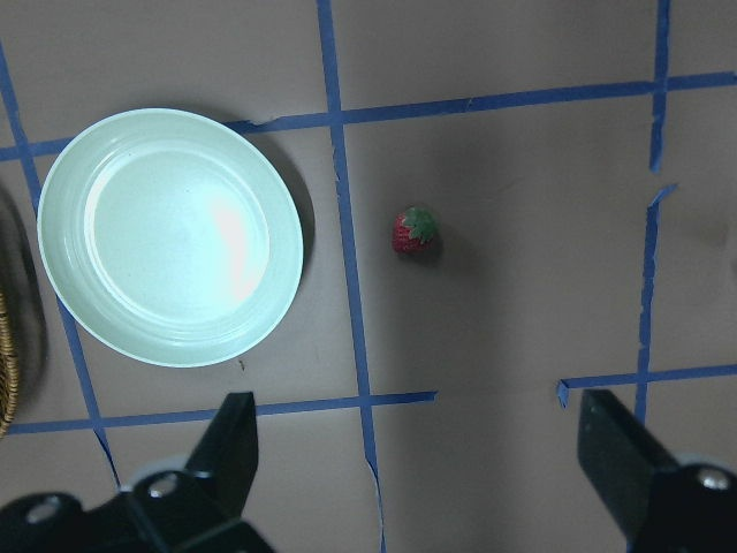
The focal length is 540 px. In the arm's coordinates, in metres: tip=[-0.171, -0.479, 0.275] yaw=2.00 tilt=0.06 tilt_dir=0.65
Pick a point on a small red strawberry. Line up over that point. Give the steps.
Small red strawberry: at (416, 227)
Spot straight below the gripper: (396, 239)
Gap right in the picture ≈ 0.015 m
Gap up in the picture ≈ 0.009 m
Picture right, in the arm's axes = (cos(yaw), sin(yaw)) = (cos(2.00), sin(2.00)) = (-0.416, 0.909)
Picture up, in the arm's axes = (-sin(yaw), cos(yaw)) = (-0.909, -0.416)
Move = gap right * picture right + gap up * picture up = 0.015 * (-0.416, 0.909) + 0.009 * (-0.909, -0.416) = (-0.014, 0.010) m
New position = tip + move = (-0.171, -0.479) + (-0.014, 0.010) = (-0.185, -0.469) m
Distance to move = sqrt((-0.014)^2 + 0.010^2) = 0.017 m
Lined up before the move (within 0.02 m)? 0.017 < 0.02, so yes
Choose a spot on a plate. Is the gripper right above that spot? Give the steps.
Plate: at (169, 233)
Spot straight below the gripper: (396, 239)
Gap right in the picture ≈ -0.173 m
Gap up in the picture ≈ 0.003 m
Picture right, in the arm's axes = (cos(yaw), sin(yaw)) = (cos(2.00), sin(2.00)) = (-0.416, 0.909)
Picture up, in the arm's axes = (-sin(yaw), cos(yaw)) = (-0.909, -0.416)
Move = gap right * picture right + gap up * picture up = -0.173 * (-0.416, 0.909) + 0.003 * (-0.909, -0.416) = (0.069, -0.159) m
New position = tip + move = (-0.171, -0.479) + (0.069, -0.159) = (-0.102, -0.638) m
Distance to move = sqrt(0.069^2 + (-0.159)^2) = 0.173 m
Lined up (within 0.02 m)? 0.173 >= 0.02, so no
